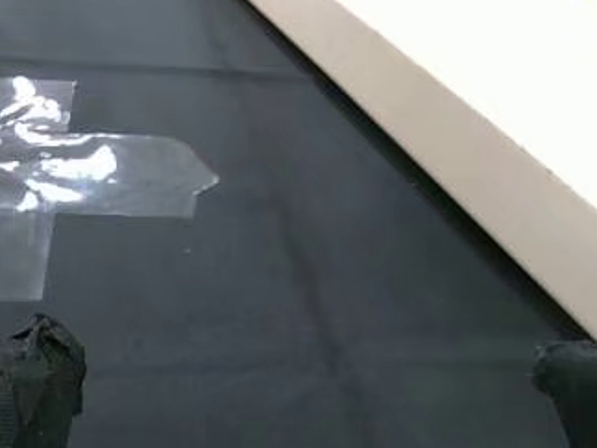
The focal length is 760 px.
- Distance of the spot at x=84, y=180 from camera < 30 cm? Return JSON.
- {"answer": true}
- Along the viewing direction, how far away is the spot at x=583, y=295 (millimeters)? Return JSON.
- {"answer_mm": 226}
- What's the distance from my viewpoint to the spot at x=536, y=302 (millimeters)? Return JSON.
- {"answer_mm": 235}
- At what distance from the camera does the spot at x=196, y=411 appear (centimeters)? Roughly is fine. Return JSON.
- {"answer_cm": 18}
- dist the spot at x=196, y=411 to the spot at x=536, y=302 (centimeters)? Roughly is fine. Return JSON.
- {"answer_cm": 11}
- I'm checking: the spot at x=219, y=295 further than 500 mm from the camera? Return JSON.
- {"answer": false}
